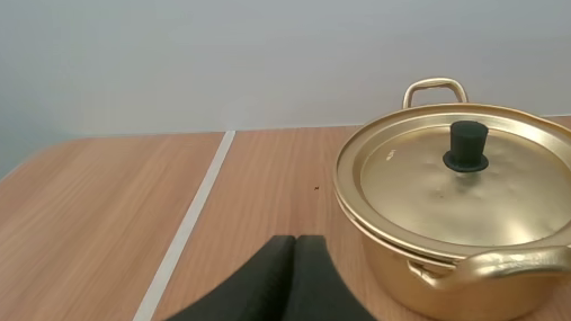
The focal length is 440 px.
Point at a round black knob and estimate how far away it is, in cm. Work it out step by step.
Location: (465, 157)
Opposite edges: (466, 121), (466, 171)
Apparent size = 171 - 121 = 50 px
Actual size ≈ 3.1 cm
Distance from the camera = focal length × actual size / apparent size = 440 × 3.1 / 50 = 27.3 cm
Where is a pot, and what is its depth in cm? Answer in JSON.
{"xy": [475, 202], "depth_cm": 24.4}
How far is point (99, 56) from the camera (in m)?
0.454
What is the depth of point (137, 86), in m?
0.473
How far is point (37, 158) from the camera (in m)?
0.474
